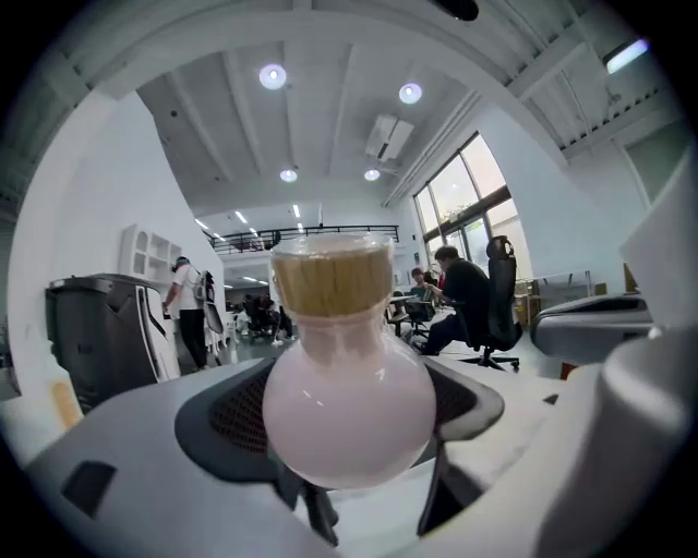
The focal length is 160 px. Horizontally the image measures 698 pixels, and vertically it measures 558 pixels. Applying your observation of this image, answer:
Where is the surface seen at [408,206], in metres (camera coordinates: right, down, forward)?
(2.458, -2.880, 6.052)

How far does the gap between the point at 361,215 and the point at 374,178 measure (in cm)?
176.0

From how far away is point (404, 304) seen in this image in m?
2.367

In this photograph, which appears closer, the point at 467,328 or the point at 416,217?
the point at 467,328

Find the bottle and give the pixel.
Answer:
(347, 410)

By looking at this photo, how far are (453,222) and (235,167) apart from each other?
782.2cm

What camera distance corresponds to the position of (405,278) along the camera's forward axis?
6.659 meters

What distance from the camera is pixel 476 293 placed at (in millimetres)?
1090

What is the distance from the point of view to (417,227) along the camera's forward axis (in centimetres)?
576.0

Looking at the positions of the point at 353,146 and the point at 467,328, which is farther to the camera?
the point at 353,146

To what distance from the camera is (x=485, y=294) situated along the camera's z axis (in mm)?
1046

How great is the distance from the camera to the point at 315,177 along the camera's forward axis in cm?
625.2

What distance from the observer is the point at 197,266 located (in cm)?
263.4

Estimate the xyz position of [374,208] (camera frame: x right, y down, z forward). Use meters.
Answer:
(1.231, -3.106, 6.942)

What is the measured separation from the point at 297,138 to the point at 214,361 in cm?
637.9

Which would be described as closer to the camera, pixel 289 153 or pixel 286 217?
pixel 289 153

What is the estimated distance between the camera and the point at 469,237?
3934mm

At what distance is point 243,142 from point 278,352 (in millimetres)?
6262
